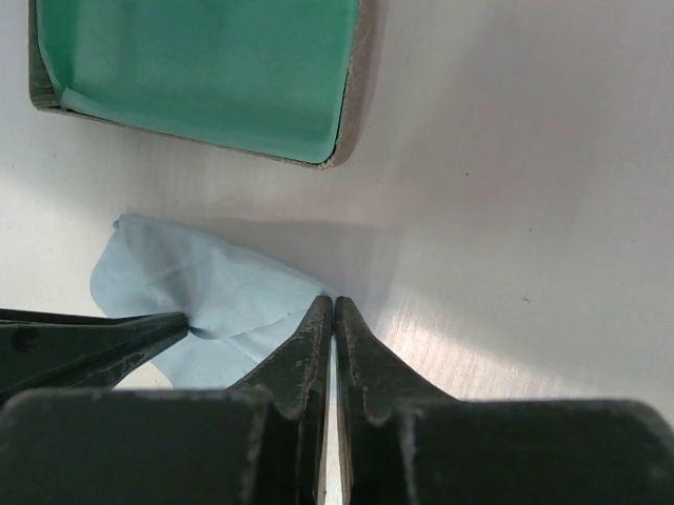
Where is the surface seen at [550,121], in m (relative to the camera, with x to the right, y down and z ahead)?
(0.065, -0.040, 0.138)

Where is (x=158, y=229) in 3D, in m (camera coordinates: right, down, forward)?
(-0.083, -0.011, 0.212)

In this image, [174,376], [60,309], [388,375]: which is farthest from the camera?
[60,309]

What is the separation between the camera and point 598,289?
14.1 cm

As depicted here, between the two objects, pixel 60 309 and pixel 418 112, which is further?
pixel 60 309

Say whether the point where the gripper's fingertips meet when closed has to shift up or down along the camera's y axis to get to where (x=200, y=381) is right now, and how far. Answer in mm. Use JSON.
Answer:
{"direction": "down", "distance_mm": 44}

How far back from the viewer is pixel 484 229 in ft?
0.497

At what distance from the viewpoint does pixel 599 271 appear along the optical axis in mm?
140

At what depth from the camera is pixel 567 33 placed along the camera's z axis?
132 millimetres

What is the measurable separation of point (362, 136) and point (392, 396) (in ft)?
0.368

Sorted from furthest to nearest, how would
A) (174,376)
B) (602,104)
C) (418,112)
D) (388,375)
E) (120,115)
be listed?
(174,376) → (120,115) → (418,112) → (602,104) → (388,375)

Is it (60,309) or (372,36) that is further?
(60,309)

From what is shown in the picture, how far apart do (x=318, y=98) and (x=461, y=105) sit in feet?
0.170

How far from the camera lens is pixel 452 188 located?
15.4 cm

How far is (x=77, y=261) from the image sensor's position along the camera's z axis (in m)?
0.244

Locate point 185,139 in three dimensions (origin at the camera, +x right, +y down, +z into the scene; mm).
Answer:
(-60, -45, 180)

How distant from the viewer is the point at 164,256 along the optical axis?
0.208 meters

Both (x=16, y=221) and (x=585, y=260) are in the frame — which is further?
(x=16, y=221)

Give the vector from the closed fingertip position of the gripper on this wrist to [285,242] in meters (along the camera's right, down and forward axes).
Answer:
(-0.020, -0.021, 0.036)

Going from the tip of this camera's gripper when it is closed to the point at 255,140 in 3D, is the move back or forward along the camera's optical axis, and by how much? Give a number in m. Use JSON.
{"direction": "forward", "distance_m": 0.024}

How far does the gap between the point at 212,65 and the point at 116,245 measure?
10.1cm

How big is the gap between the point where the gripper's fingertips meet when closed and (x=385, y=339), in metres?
0.036

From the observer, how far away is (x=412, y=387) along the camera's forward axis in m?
0.076

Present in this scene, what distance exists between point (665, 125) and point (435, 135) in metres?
0.065

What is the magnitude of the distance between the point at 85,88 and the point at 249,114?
93 mm

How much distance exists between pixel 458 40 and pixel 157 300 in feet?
0.543

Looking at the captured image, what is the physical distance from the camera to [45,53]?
0.682 feet
